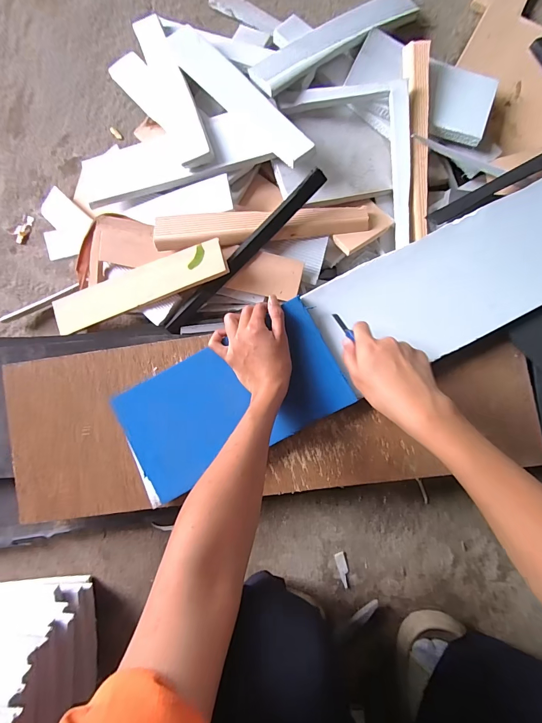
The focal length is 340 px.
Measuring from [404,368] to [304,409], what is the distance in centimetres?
14.6

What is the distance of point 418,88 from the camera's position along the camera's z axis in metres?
0.460

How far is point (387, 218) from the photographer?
18.28 inches

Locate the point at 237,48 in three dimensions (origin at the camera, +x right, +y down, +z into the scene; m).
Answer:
(-0.047, -0.445, 0.483)

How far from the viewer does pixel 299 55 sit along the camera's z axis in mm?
490

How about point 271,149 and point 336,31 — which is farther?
point 336,31

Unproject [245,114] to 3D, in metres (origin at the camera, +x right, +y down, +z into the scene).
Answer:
(-0.035, -0.339, 0.467)

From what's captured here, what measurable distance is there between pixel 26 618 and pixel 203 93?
748 mm

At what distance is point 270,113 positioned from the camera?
45.5 cm

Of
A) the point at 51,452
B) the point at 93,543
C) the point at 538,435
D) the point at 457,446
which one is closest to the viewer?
the point at 457,446

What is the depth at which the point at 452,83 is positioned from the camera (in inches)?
19.04

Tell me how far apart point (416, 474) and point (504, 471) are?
187 mm

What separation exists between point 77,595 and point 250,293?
0.496m

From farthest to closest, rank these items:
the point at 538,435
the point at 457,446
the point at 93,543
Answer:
the point at 93,543 > the point at 538,435 > the point at 457,446

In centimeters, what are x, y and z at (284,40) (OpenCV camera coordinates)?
(2.0, -46.6, 49.4)

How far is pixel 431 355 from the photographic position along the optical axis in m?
0.419

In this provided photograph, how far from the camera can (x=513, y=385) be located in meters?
0.432

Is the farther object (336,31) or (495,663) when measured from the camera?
(336,31)

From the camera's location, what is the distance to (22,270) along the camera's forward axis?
0.553 metres

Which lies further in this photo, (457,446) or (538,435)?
(538,435)

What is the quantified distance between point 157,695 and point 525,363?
1.593 feet

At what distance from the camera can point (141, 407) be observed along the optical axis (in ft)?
1.447

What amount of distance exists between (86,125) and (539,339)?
0.747 metres
